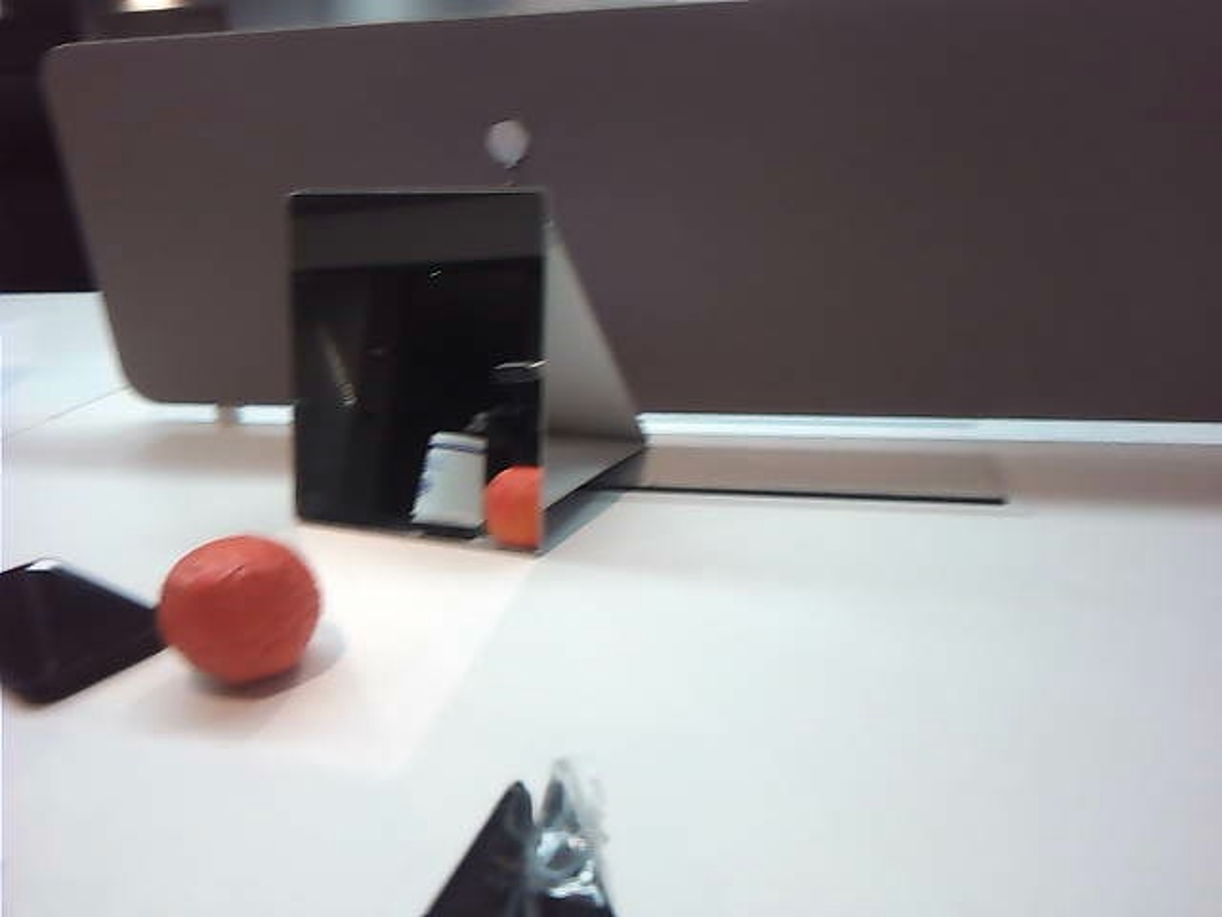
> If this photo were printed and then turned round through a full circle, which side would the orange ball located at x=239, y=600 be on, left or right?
left
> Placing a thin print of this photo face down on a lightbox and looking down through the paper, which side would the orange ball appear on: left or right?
right
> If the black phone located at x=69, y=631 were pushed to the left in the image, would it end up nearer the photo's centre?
no
